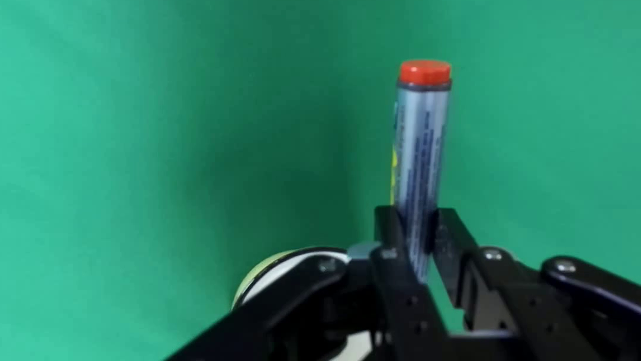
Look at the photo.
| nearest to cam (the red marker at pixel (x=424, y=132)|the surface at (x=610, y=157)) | the red marker at pixel (x=424, y=132) |
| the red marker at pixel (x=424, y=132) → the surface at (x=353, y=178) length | 171mm |
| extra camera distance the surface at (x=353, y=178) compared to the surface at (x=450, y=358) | 241mm |
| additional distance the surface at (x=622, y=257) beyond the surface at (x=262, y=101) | 56mm |
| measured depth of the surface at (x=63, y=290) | 270mm |
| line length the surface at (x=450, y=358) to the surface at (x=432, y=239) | 92mm |
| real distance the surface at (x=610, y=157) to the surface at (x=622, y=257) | 88mm |
